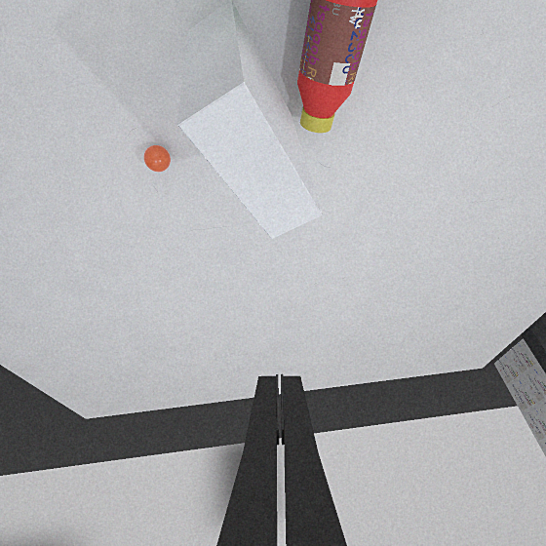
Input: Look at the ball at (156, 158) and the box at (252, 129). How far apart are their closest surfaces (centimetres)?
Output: 8.0
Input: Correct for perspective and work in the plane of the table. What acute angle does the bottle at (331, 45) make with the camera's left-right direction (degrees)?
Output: 83
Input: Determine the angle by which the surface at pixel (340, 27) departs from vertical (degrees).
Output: 78
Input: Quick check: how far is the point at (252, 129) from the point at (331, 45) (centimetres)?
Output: 12.3
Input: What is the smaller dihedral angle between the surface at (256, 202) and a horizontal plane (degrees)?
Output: 0
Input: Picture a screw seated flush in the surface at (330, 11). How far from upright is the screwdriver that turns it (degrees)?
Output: 37
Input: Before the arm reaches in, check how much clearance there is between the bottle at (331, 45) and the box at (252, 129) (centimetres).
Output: 0.5
